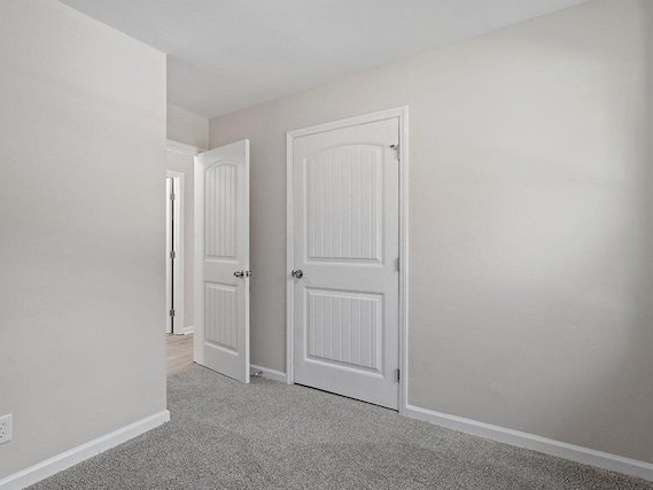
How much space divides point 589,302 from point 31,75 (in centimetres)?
297

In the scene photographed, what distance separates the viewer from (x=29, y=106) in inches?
72.7

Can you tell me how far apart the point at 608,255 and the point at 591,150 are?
54 centimetres

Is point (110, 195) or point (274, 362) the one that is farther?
point (274, 362)

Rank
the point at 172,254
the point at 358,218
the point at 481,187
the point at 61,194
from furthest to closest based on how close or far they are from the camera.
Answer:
the point at 172,254, the point at 358,218, the point at 481,187, the point at 61,194

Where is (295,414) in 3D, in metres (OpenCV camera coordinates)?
(-0.21, 1.12, 2.62)

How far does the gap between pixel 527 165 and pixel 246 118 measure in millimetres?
2342

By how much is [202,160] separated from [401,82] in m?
1.94

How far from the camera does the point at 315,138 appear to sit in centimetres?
307

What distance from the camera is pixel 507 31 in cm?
229

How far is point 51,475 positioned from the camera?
190 cm

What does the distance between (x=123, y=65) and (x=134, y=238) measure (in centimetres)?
100

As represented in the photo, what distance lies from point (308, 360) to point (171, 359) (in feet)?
5.24

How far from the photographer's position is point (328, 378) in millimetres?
3013

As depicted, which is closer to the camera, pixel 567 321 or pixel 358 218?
pixel 567 321

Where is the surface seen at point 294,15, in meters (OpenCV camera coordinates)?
(-0.17, -1.24, 2.14)

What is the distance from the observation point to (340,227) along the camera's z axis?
294 centimetres

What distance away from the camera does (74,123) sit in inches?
79.9

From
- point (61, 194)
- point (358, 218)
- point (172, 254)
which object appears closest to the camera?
point (61, 194)

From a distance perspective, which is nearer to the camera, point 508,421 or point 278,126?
point 508,421

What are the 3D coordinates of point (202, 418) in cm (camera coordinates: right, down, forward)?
(-79, 111, 253)

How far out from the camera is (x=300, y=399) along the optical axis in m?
2.87

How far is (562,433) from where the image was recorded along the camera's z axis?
214 cm
